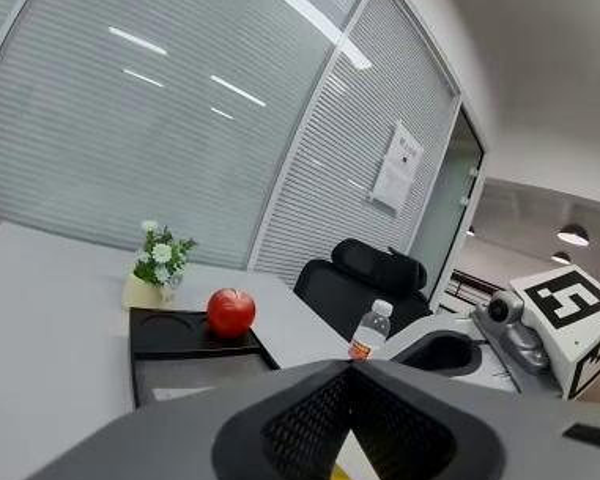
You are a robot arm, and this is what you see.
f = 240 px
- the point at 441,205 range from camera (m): 2.15
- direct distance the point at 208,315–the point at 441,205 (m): 2.43
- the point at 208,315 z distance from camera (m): 0.38
